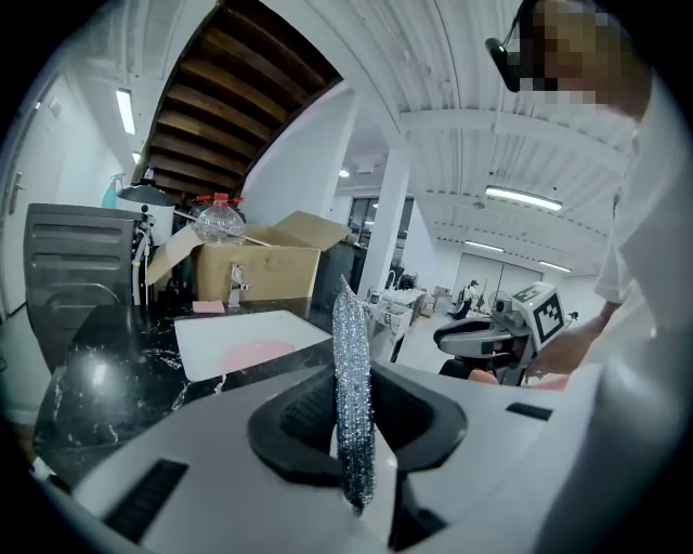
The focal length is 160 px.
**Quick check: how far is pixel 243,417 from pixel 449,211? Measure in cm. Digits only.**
445.8

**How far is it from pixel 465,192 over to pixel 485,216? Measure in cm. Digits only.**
106.5

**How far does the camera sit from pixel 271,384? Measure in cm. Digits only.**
6.9

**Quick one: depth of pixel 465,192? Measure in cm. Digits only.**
242.8

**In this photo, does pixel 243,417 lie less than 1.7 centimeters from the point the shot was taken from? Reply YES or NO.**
NO

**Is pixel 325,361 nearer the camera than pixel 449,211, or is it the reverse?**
pixel 325,361

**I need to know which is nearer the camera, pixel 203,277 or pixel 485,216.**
pixel 203,277

